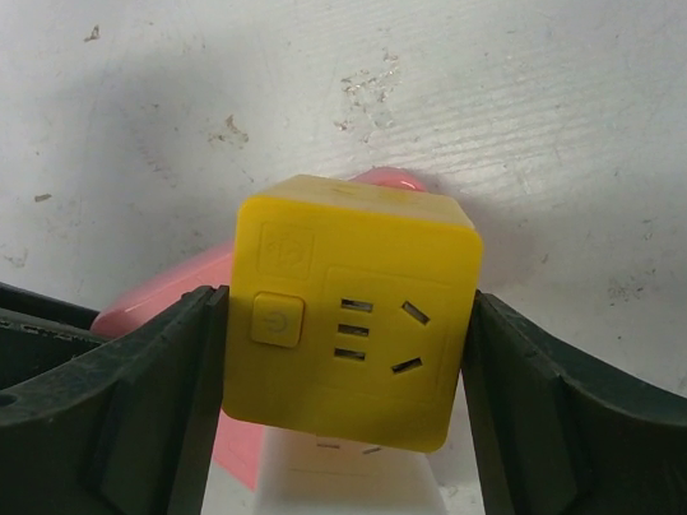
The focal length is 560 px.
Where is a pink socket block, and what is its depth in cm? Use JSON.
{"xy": [207, 270], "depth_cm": 19.8}
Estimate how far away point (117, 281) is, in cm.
28.7
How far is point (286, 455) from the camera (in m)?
0.173
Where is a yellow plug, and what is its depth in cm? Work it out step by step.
Pixel: (357, 255)
Opposite edges: (231, 293), (465, 328)
Size in pixels = sqrt((465 - 231)^2 + (328 - 293)^2) = 237 px
Physical size: about 5.7 cm
Distance from the camera = focal length * physical size / size in pixels = 560 * 5.7 / 237 = 13.5 cm
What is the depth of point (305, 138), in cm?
24.4
